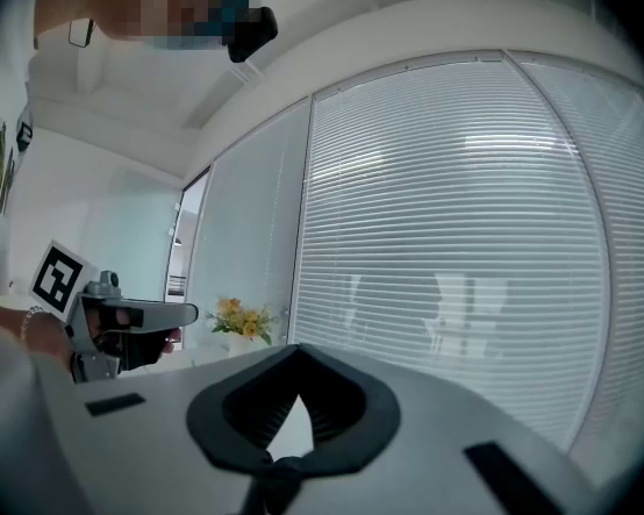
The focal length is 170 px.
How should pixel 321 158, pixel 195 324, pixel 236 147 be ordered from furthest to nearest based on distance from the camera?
pixel 236 147, pixel 195 324, pixel 321 158

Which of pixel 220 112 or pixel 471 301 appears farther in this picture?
pixel 220 112

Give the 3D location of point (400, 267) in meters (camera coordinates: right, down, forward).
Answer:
(0.240, 0.032, 0.515)

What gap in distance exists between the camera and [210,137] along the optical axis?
1.628 metres

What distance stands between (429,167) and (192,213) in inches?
91.27

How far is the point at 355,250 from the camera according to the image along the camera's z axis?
597 mm

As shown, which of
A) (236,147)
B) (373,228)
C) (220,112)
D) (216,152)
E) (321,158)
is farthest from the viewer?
(220,112)

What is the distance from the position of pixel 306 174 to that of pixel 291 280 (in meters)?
0.488

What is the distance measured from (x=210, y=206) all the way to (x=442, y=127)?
151.8cm

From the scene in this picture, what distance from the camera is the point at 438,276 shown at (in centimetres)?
45.7

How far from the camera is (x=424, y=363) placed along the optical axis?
42.7 cm

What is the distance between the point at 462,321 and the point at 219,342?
3.819ft

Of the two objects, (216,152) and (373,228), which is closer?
(373,228)

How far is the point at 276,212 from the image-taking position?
32.54 inches

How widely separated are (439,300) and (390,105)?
81.2 centimetres

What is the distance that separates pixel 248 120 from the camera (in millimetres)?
1193

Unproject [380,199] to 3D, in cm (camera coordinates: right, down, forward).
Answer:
(20.5, -20.1, 58.2)

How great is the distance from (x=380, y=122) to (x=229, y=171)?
3.644 feet

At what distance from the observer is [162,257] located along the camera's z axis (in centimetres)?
166.9

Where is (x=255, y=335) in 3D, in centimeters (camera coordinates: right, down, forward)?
(-19.4, 22.9, 46.7)

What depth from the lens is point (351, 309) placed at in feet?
1.859

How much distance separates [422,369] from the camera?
16.73 inches

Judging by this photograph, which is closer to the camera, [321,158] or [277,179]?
[321,158]
